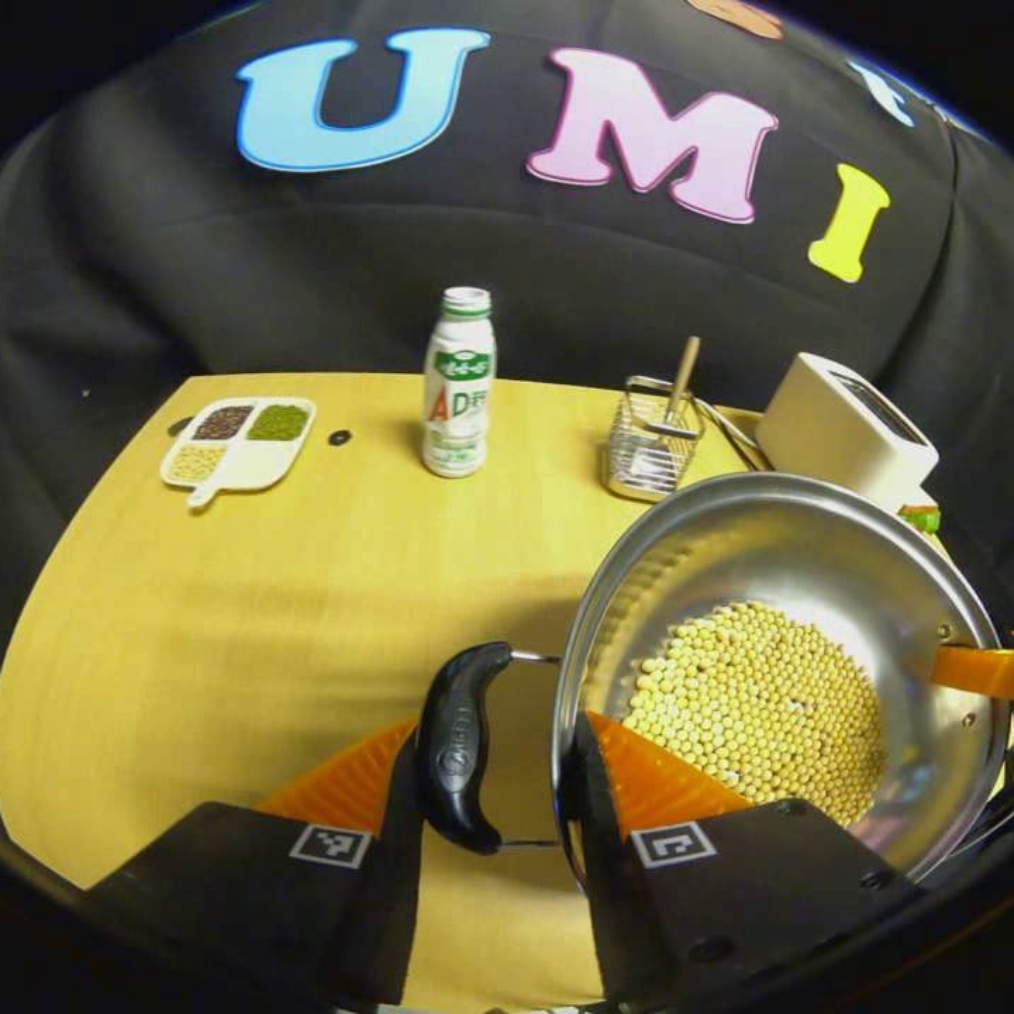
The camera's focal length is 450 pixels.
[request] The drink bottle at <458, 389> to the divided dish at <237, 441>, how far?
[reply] The drink bottle at <458, 389> and the divided dish at <237, 441> are 26.1 cm apart.
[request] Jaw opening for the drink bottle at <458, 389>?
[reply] A grasp on the drink bottle at <458, 389> requires a jaw opening of about 6.0 cm.
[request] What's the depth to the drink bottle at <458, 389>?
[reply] The distance between the lens and the drink bottle at <458, 389> is 38.1 cm.
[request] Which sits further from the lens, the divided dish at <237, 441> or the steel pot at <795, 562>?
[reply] Of the steel pot at <795, 562> and the divided dish at <237, 441>, the one sitting further away is the divided dish.
